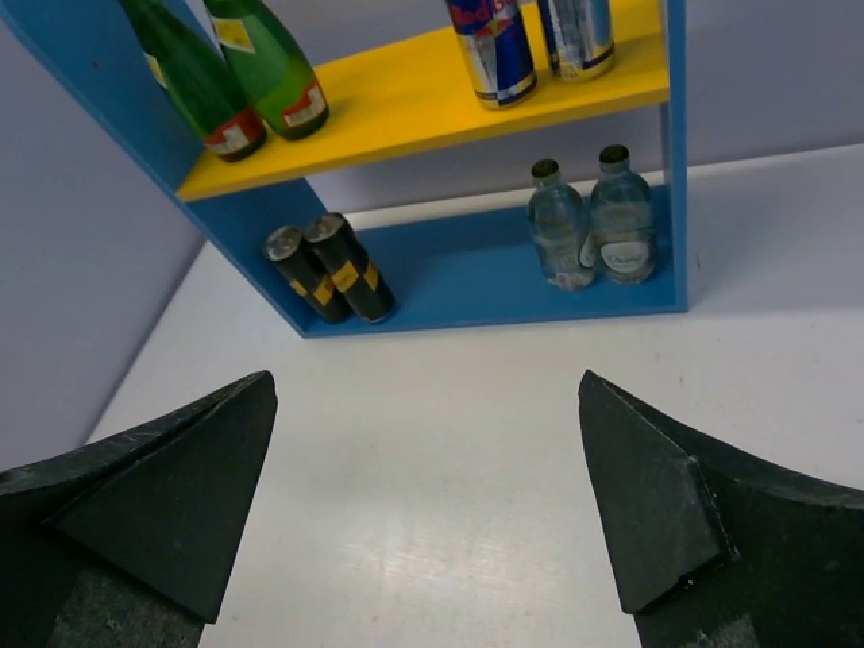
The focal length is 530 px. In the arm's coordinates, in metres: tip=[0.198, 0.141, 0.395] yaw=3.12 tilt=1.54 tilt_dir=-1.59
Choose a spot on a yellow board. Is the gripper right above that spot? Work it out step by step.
Yellow board: at (400, 97)
Where the gripper would land: (606, 616)
Gap right in the picture: about -0.080 m
Gap up in the picture: about 0.390 m
Picture right, in the arm's axes = (cos(yaw), sin(yaw)) = (cos(3.12), sin(3.12)) = (-1.000, 0.022)
Picture up, in the arm's axes = (-sin(yaw), cos(yaw)) = (-0.022, -1.000)
Move = gap right * picture right + gap up * picture up = -0.080 * (-1.000, 0.022) + 0.390 * (-0.022, -1.000) = (0.071, -0.392) m
New position = tip + move = (0.198, 0.141) + (0.071, -0.392) = (0.269, -0.251) m
Length of the move = sqrt(0.071^2 + (-0.392)^2) = 0.398 m
Lined up (within 0.02 m)? 0.398 >= 0.02, so no
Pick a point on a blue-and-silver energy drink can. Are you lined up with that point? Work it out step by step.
Blue-and-silver energy drink can: at (577, 26)
Where the gripper would land: (606, 616)
Gap right in the picture: about 0.081 m (measured parallel to the ground, though from here the point appears left of the landing spot)
Gap up in the picture: about 0.330 m
Picture right, in the arm's axes = (cos(yaw), sin(yaw)) = (cos(3.12), sin(3.12)) = (-1.000, 0.022)
Picture up, in the arm's axes = (-sin(yaw), cos(yaw)) = (-0.022, -1.000)
Move = gap right * picture right + gap up * picture up = 0.081 * (-1.000, 0.022) + 0.330 * (-0.022, -1.000) = (-0.088, -0.328) m
New position = tip + move = (0.198, 0.141) + (-0.088, -0.328) = (0.110, -0.187) m
Length of the move = sqrt((-0.088)^2 + (-0.328)^2) = 0.340 m
Lined up (within 0.02 m)? 0.340 >= 0.02, so no
